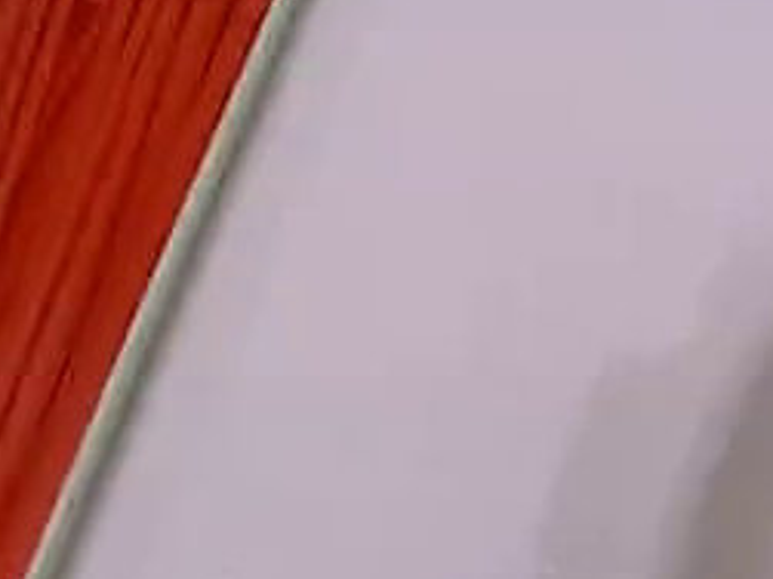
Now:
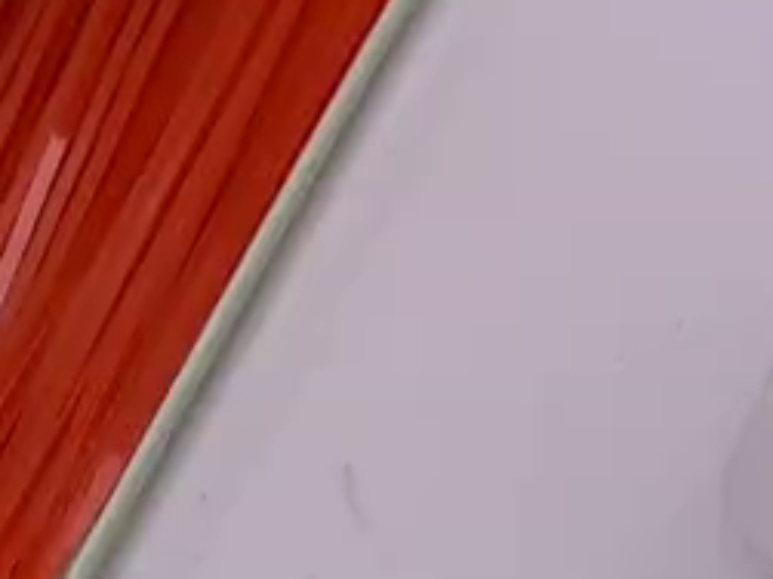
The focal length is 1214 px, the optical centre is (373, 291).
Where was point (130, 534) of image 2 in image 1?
out of view
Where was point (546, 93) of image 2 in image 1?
[364, 210]
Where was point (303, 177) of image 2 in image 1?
[149, 316]
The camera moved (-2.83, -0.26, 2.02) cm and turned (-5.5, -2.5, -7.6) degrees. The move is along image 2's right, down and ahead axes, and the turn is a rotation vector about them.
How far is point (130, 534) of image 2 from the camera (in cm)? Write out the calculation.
Same point in image 1: out of view, so can't triangulate
Depth ≈ 32.2 cm
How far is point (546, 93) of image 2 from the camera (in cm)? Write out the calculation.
Same point in image 1: (364, 210)
Lens distortion: small
With the camera's turn undone = (364, 210) rotated by (5.5, 2.5, 7.6) degrees = (436, 95)
Disparity in x = 436 - 546 = -110 px
Pixels from centre = 436 - 373 = 63 px
Depth = (focal length × move right - pixels from centre × move ahead) / disparity = (1214 × (-2.83) - 63 × 2.02) / (-110) = (-3435.62 - 127.26) / (-110) = -3562.88 / (-110) = 32.4 cm
